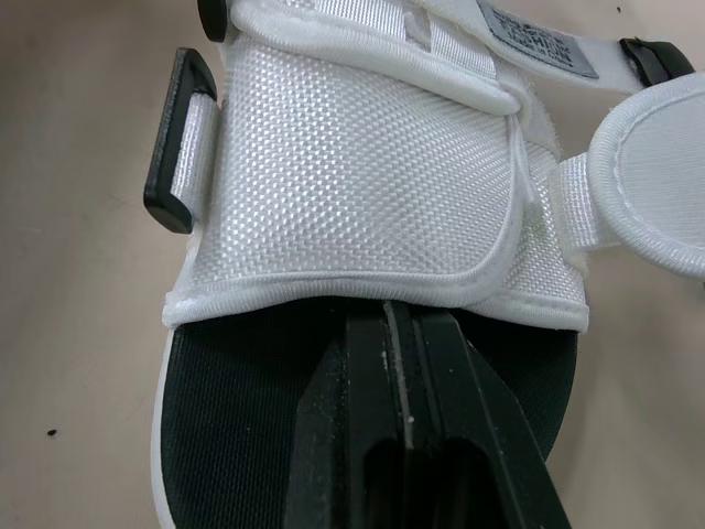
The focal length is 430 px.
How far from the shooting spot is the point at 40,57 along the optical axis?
0.15 metres

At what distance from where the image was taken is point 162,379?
100 mm

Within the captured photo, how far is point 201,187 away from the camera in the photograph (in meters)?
0.08

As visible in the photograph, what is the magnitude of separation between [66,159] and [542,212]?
143 mm

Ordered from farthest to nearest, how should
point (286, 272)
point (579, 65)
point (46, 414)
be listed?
point (579, 65) → point (46, 414) → point (286, 272)

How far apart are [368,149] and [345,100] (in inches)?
0.44

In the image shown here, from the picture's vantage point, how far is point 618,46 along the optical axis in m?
0.13

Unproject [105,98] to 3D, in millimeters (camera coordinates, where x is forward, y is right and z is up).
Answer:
(151, -89, 60)

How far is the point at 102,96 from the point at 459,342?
0.500 ft

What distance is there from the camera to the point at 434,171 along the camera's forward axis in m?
0.09

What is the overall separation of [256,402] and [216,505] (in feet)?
0.07

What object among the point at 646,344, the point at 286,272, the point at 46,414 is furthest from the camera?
the point at 646,344

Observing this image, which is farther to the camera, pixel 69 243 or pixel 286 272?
pixel 69 243

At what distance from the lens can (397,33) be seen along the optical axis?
9.3 cm

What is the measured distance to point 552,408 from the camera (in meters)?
0.11

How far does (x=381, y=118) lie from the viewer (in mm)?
89

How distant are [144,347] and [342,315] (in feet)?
0.19

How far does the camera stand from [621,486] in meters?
0.12

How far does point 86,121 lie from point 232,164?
0.09 m

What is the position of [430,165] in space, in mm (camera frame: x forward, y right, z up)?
(92, 16, 21)

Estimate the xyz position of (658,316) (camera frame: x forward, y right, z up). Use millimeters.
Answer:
(152, 108, -18)

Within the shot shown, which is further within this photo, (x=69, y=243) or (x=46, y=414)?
(x=69, y=243)

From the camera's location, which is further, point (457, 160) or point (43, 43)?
point (43, 43)
